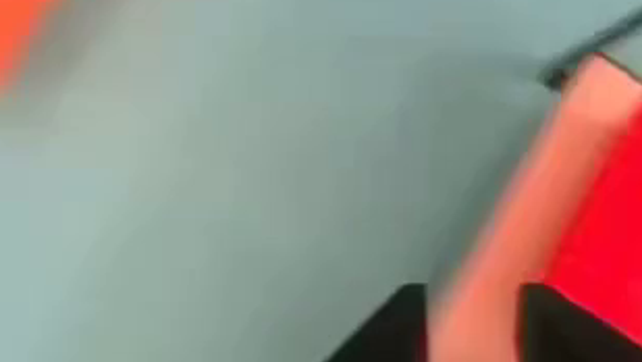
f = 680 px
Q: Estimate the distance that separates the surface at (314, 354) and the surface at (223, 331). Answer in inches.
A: 1.6 inches.
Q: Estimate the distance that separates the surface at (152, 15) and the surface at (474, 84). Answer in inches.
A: 5.4 inches.
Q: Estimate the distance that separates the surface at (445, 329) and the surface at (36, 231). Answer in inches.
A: 6.7 inches.
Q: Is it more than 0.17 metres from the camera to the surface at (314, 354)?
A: Yes.
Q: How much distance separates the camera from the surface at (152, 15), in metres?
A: 0.293 metres.
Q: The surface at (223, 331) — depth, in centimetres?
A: 29.5 centimetres.
